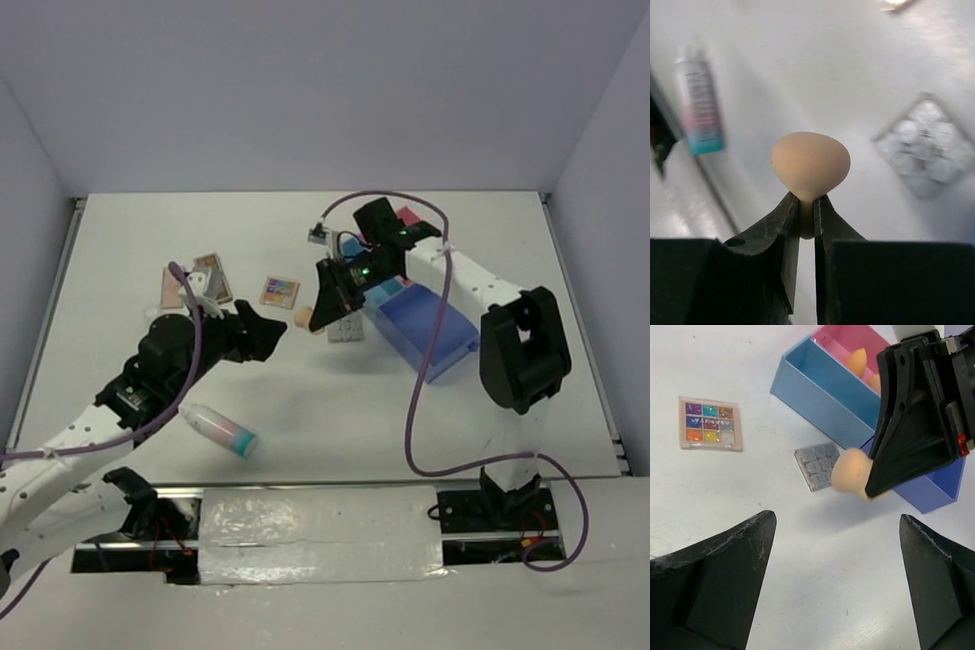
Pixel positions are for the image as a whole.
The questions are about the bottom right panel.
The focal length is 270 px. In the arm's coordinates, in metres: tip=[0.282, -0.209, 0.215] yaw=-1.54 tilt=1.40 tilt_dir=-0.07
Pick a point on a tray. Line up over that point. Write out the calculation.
Tray: pixel (807, 393)
Where the gripper would land: (755, 576)
Gap right in the picture ≈ 0.020 m
Gap up in the picture ≈ 0.248 m
Picture right, in the arm's axes = (cos(yaw), sin(yaw)) = (cos(-1.54), sin(-1.54)) = (0.031, -1.000)
Picture up, in the arm's axes = (-sin(yaw), cos(yaw)) = (1.000, 0.031)
Move = gap right × picture right + gap up × picture up = 0.020 × (0.031, -1.000) + 0.248 × (1.000, 0.031) = (0.249, -0.012) m
Goal = tip + move = (0.282, -0.209) + (0.249, -0.012) = (0.531, -0.221) m
Length of the move = √(0.249² + (-0.012)²) = 0.249 m
Lined up before the move (within 0.02 m)? 0.249 ≥ 0.02, so no
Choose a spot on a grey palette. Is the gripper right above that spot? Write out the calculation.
Grey palette: pixel (818, 465)
Where the gripper would land: (755, 576)
Gap right in the picture ≈ 0.061 m
Gap up in the picture ≈ 0.160 m
Picture right, in the arm's axes = (cos(yaw), sin(yaw)) = (cos(-1.54), sin(-1.54)) = (0.031, -1.000)
Picture up, in the arm's axes = (-sin(yaw), cos(yaw)) = (1.000, 0.031)
Move = gap right × picture right + gap up × picture up = 0.061 × (0.031, -1.000) + 0.160 × (1.000, 0.031) = (0.162, -0.056) m
Goal = tip + move = (0.282, -0.209) + (0.162, -0.056) = (0.444, -0.265) m
Length of the move = √(0.162² + (-0.056)²) = 0.171 m
Lined up (within 0.02 m)? 0.171 ≥ 0.02, so no
